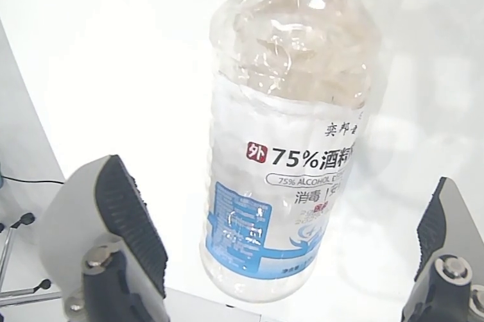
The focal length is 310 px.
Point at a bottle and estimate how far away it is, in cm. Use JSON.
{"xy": [296, 39], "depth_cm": 9.7}
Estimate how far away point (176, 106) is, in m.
0.188
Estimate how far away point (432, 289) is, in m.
0.080
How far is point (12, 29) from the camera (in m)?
0.193
